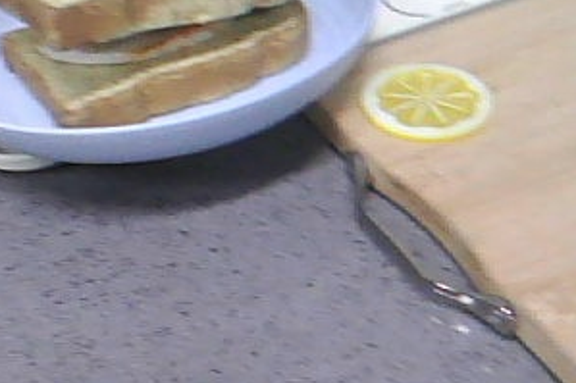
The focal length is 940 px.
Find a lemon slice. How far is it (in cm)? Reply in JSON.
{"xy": [428, 102], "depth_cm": 43.8}
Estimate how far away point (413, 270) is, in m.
0.383
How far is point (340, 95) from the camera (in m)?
0.452
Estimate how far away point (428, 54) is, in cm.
47.0
